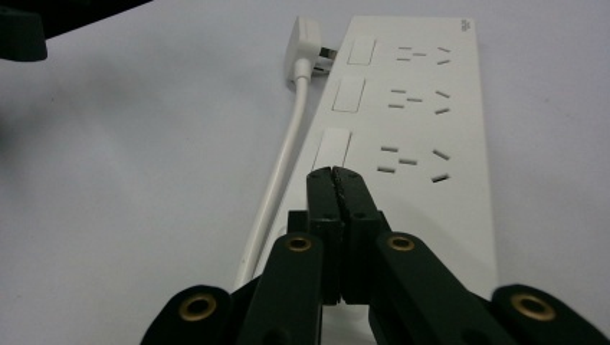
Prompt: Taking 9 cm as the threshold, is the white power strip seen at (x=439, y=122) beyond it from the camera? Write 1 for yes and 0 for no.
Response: 1

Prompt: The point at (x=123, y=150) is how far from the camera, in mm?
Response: 206 mm

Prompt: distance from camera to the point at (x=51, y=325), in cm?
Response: 13.8 cm

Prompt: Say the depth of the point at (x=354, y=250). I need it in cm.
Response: 7.4 cm

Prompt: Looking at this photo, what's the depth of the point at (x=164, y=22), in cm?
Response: 32.2 cm

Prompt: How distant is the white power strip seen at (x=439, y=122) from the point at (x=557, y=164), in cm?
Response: 6.7 cm

